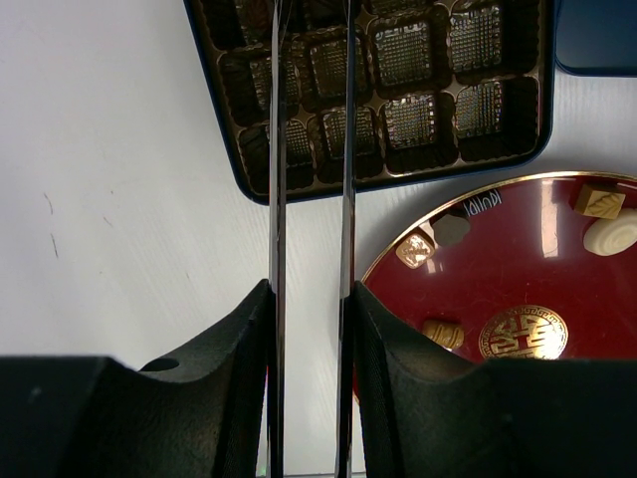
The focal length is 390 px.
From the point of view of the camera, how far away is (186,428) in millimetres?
52

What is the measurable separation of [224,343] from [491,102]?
241 mm

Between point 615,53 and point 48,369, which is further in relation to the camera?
point 615,53

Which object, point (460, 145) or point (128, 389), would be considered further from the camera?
point (460, 145)

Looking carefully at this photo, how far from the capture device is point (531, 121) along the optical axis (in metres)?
0.217

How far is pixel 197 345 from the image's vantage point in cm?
8.6

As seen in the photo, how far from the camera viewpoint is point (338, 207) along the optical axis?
30.3 centimetres

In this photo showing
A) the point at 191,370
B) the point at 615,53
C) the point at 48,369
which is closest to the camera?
the point at 48,369

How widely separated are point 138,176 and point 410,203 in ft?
0.709

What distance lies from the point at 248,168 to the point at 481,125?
15.7cm

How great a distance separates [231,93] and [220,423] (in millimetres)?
211

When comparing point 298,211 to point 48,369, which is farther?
point 298,211

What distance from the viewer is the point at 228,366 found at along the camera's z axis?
7.2 centimetres

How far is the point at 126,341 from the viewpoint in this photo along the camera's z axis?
0.393 m

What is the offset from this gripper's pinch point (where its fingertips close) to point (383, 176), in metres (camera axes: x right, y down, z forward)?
(0.042, -0.057, 0.085)

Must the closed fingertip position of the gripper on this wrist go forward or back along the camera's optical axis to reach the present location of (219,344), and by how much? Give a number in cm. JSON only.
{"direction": "back", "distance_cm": 6.4}

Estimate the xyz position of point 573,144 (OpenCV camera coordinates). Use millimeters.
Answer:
(172, -65, 262)

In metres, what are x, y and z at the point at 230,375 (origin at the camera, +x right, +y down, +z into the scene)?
(-0.015, 0.022, 0.064)

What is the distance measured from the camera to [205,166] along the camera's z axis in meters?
0.303

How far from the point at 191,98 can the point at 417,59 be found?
0.160 m

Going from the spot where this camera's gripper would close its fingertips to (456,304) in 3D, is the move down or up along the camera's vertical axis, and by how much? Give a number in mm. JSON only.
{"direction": "down", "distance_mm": 34}

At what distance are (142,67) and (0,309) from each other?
0.304 meters

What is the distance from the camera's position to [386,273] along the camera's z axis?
317 millimetres

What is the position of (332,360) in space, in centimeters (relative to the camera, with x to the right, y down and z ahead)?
(1.3, 11.3, 36.8)

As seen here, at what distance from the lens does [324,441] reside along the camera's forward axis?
0.417m

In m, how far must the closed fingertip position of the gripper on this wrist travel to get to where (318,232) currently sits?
0.167

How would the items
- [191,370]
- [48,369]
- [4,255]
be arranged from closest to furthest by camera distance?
[48,369]
[191,370]
[4,255]
